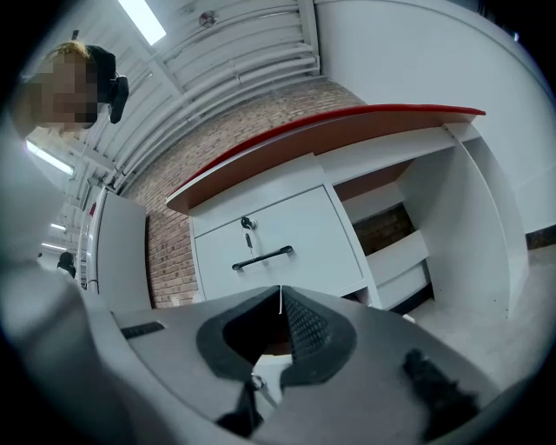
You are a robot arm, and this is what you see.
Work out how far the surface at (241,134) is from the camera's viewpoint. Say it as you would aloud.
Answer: One hundred fourteen centimetres
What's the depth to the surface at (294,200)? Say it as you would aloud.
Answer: Twenty-four centimetres
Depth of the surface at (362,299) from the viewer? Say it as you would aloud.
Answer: Nineteen centimetres
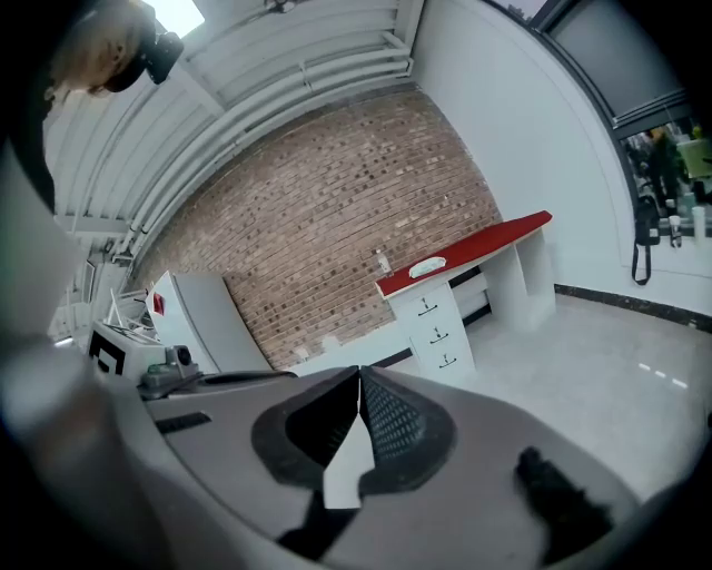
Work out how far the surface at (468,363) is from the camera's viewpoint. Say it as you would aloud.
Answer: Ninety centimetres
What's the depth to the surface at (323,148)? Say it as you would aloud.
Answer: One hundred twenty-six centimetres
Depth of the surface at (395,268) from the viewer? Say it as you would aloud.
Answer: One hundred thirty-nine centimetres
